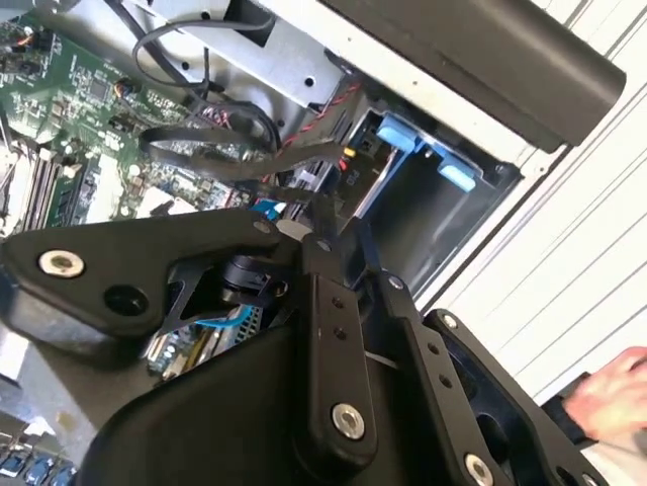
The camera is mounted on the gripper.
[request] Is point (633, 255) at a shallower depth than point (202, 405)? Reply YES or NO.
[reply] NO
[request] Find the depth of point (594, 215). Tell me briefly.
[reply] 0.335m from the camera.
[request] Is point (178, 426) in excess of 0.04m from the lens? Reply YES or NO.
[reply] YES
[request] quick q: point (498, 145) under 0.31m from the cam? Reply YES or NO.
[reply] YES
[request] Give the depth of point (313, 376) relative to the camera. Tell me briefly.
[reply] 0.072m or so.
[request] How far does point (107, 258) lie from the point of view of this shot? Tell me briefly.
[reply] Somewhere near 0.077m.
